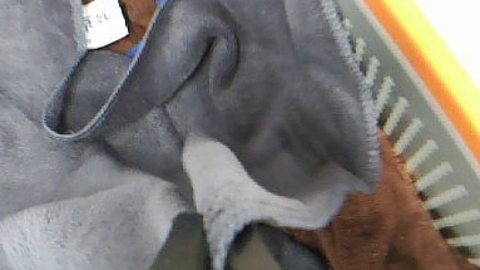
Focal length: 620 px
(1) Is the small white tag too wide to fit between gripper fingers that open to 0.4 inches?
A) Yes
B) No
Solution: A) Yes
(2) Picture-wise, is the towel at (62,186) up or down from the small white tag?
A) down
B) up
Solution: A) down
